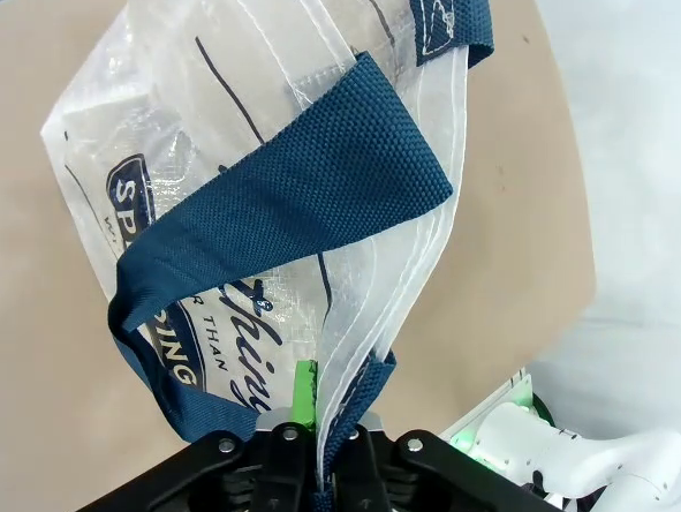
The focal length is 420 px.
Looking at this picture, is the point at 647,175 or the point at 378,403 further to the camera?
the point at 647,175

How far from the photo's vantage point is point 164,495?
0.073 m

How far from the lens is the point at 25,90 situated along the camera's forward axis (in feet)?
0.818

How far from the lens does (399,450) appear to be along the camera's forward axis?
9.3cm

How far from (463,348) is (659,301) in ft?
1.833

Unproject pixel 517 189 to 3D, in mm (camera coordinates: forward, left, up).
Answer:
(516, -235, 88)

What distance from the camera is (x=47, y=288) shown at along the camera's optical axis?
0.891 ft

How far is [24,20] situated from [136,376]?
324mm

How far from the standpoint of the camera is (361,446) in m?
0.094

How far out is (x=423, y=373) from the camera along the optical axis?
0.453 meters

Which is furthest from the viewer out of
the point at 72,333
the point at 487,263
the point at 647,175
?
the point at 647,175

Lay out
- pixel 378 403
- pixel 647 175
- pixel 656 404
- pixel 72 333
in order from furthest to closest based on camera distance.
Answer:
pixel 656 404
pixel 647 175
pixel 378 403
pixel 72 333

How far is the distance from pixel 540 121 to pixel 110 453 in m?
0.659

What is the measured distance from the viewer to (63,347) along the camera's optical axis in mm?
279

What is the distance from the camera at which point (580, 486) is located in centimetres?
52.3

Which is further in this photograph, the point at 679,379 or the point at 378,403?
the point at 679,379

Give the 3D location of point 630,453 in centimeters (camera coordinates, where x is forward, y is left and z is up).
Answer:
(50.4, -47.3, -31.8)

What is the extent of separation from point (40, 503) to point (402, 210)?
0.411 metres

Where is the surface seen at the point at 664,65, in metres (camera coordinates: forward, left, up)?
(0.498, -0.552, 0.323)

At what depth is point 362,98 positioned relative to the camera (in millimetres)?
79

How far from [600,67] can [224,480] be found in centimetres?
81.3

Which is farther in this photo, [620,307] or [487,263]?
[620,307]

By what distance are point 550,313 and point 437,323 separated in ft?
0.793
